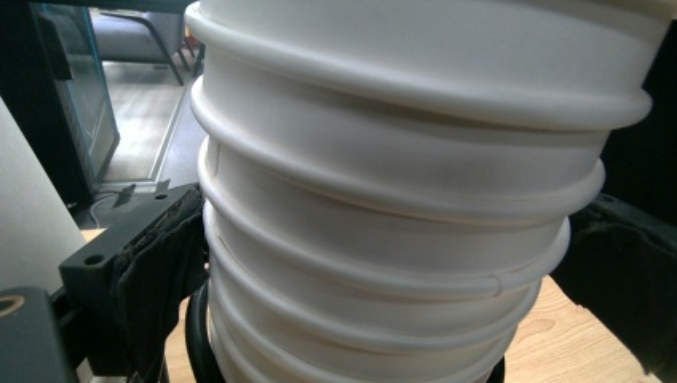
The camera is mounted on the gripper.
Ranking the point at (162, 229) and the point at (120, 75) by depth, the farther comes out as the point at (120, 75).
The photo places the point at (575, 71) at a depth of 39 mm.
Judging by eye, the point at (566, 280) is 87 mm from the camera.
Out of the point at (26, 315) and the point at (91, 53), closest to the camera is the point at (26, 315).
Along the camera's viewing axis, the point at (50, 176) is 1202 mm out.
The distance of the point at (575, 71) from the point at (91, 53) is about 1868 mm.
